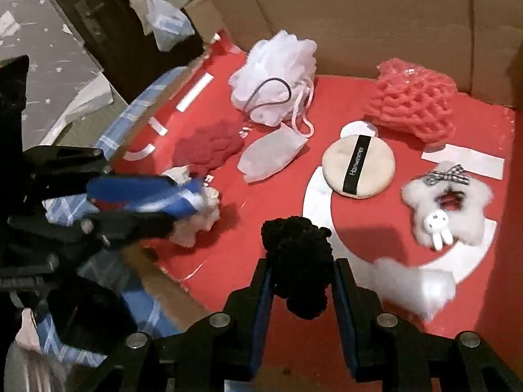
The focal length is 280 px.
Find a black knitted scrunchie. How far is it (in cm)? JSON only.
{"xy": [299, 265], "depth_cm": 10.4}
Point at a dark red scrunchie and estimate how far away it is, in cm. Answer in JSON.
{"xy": [209, 146], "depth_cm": 24.1}
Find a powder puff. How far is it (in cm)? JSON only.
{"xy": [359, 171], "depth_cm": 18.9}
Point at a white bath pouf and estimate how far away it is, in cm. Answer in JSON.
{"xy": [274, 70], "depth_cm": 21.7}
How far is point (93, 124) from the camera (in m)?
0.955
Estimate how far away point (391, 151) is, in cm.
19.3
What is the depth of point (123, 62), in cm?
100.8
